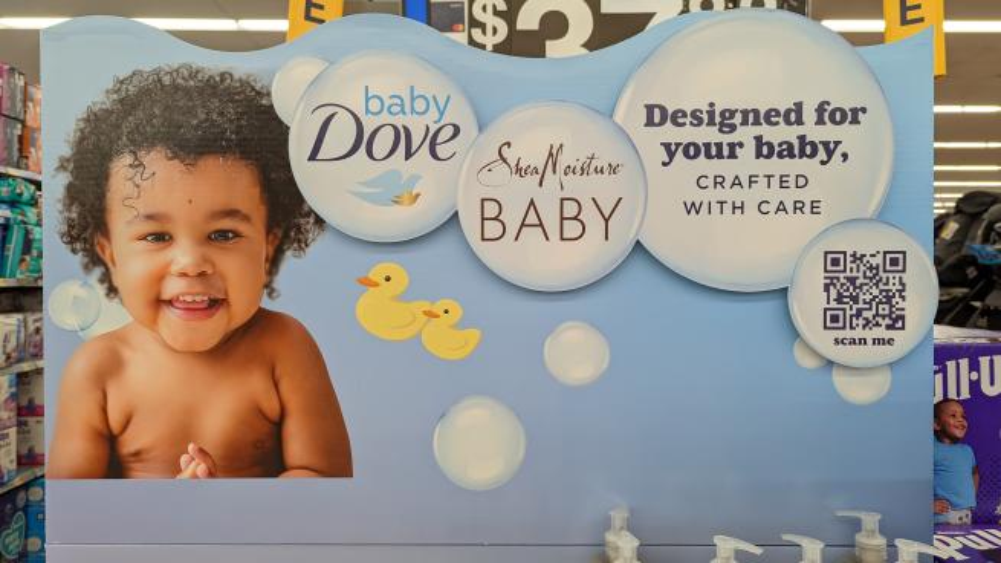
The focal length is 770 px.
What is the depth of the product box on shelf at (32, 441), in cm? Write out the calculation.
Edge pixels: (31, 416), (31, 465)
Actual span ≈ 21.2 cm
Span in the image = 465 - 416 = 49 px
Distance = focal length * actual span / span in the image = 770 * 21.2 / 49 = 333.1 cm
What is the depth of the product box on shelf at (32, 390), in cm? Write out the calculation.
Edge pixels: (31, 370), (31, 416)
Actual span ≈ 19.6 cm
Span in the image = 416 - 370 = 46 px
Distance = focal length * actual span / span in the image = 770 * 19.6 / 46 = 328.1 cm
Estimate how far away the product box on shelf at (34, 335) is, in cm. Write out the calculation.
Edge pixels: (34, 311), (34, 359)
Actual span ≈ 20.4 cm
Span in the image = 359 - 311 = 48 px
Distance = focal length * actual span / span in the image = 770 * 20.4 / 48 = 327.2 cm
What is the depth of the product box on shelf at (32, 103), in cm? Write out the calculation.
Edge pixels: (33, 83), (32, 128)
Actual span ≈ 19.8 cm
Span in the image = sqrt((33 - 32)^2 + (128 - 83)^2) = 45 px
Distance = focal length * actual span / span in the image = 770 * 19.8 / 45 = 338.8 cm
